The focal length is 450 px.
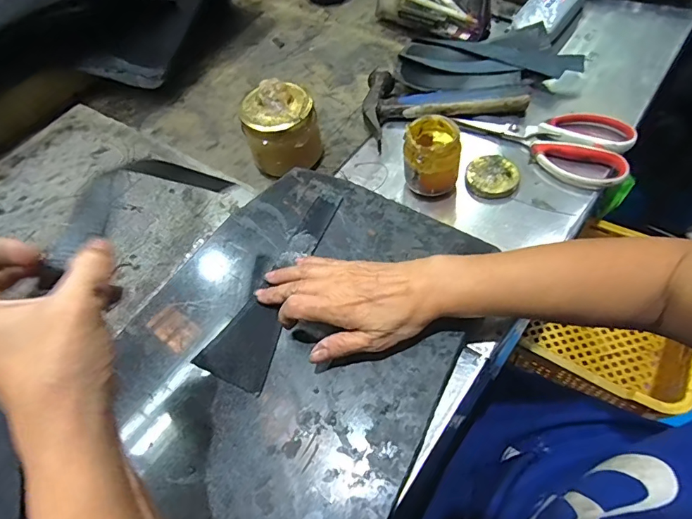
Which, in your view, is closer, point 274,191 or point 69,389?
point 69,389

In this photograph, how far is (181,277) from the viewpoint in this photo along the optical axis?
421mm

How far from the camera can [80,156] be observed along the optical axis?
0.54m

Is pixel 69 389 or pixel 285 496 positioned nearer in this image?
pixel 69 389

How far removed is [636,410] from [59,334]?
835 millimetres

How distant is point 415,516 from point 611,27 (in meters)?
0.70

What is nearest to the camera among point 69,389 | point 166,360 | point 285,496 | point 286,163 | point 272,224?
point 69,389

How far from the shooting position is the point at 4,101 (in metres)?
0.62

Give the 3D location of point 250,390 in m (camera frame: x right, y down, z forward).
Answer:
(-0.075, 0.104, 0.362)

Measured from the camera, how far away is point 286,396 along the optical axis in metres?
0.36

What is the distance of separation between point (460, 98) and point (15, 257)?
0.48 meters

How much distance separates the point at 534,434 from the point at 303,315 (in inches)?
11.93

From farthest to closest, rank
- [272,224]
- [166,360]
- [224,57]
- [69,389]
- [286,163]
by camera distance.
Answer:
[224,57]
[286,163]
[272,224]
[166,360]
[69,389]

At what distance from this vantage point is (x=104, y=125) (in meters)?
0.56

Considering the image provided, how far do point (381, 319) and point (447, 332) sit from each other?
0.210 ft

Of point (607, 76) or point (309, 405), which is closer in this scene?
point (309, 405)

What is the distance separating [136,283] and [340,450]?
24.6 centimetres

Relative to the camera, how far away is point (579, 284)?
321 mm

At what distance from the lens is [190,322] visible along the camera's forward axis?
396mm

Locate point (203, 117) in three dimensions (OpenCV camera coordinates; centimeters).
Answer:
(-19.4, -19.5, 62.8)

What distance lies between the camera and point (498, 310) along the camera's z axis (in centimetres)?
34.1

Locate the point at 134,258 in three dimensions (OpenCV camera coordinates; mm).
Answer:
(-205, -1, 449)

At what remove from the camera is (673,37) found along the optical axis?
22.58 inches
